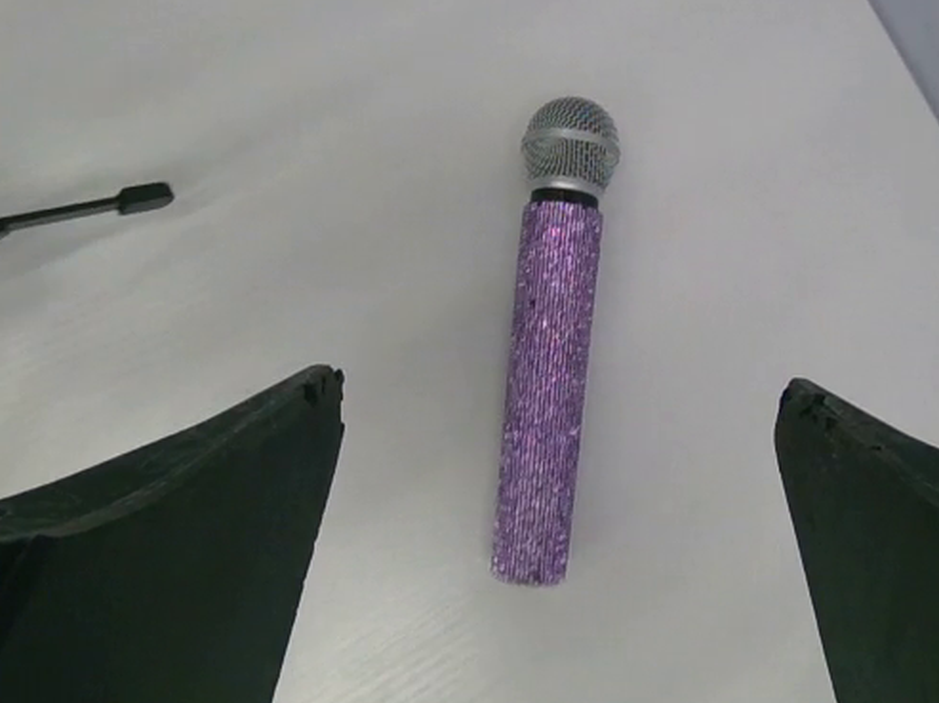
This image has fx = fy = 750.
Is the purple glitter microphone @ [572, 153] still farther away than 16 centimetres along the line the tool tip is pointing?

Yes.

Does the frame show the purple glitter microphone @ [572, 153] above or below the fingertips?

Above.

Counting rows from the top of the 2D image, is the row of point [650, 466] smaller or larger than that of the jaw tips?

Larger.

